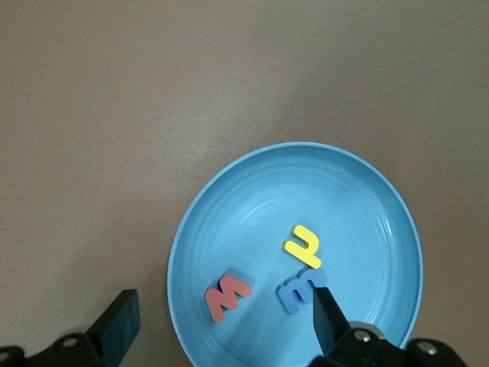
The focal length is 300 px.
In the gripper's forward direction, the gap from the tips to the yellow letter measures 2.7 in.
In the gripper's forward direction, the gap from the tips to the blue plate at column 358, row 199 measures 3.3 in.
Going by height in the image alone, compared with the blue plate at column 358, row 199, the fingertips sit lower.
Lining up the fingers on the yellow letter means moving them 2.4 in right and 0.1 in up.
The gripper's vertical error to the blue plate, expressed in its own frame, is 1.5 in up.
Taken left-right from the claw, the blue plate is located 4.1 in right.
